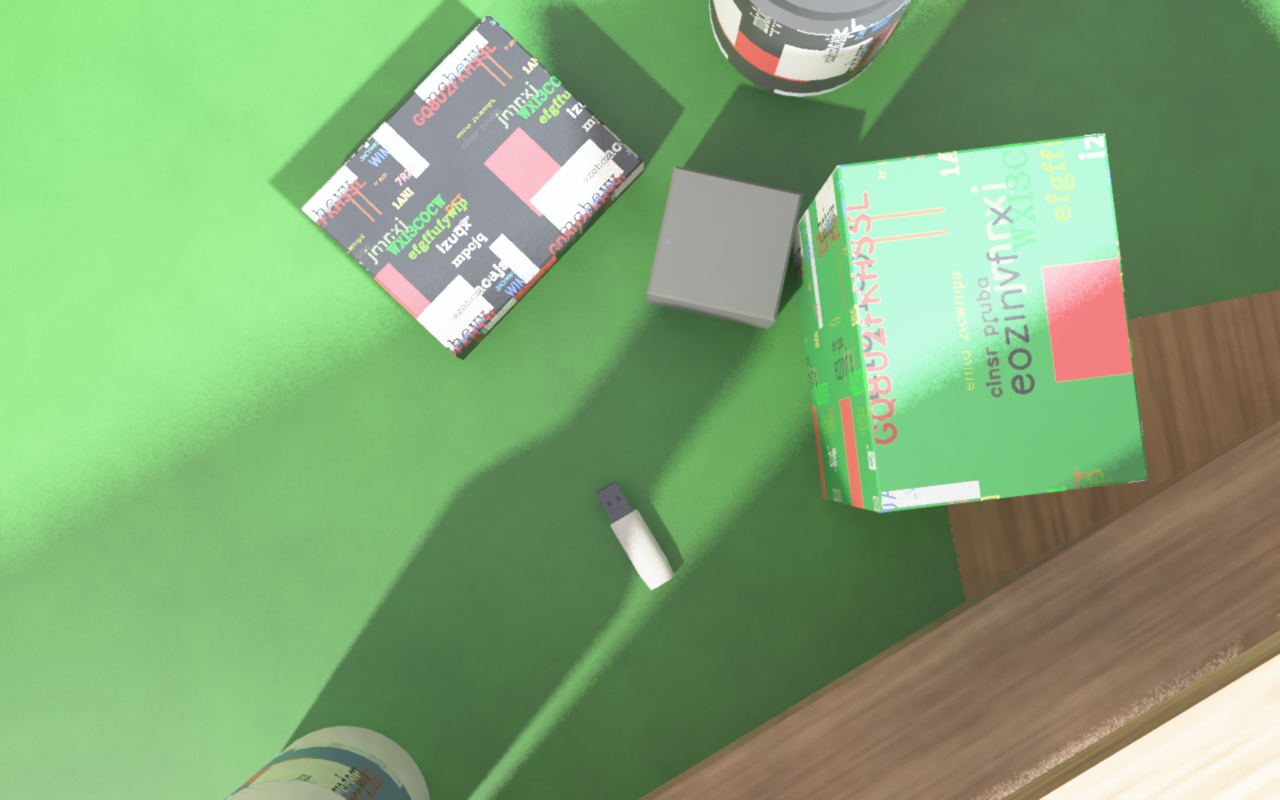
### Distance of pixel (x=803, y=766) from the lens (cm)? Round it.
68 cm

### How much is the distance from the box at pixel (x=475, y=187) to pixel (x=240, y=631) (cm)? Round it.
17 cm

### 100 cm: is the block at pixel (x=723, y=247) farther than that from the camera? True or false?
false

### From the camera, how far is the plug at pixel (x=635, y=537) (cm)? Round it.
69 cm

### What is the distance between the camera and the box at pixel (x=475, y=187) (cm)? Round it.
67 cm

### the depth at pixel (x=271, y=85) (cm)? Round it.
70 cm

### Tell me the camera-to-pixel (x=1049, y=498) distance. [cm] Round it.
70 cm

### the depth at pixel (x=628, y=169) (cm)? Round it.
67 cm

